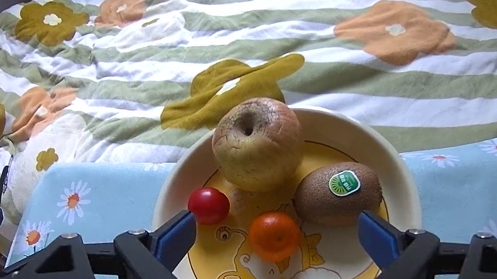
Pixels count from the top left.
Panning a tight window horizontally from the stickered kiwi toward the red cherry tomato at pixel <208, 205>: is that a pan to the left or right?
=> left
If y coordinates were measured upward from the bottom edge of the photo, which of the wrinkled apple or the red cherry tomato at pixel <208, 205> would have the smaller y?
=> the red cherry tomato
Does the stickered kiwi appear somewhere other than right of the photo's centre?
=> no
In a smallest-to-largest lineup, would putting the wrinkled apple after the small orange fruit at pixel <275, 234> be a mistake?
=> no
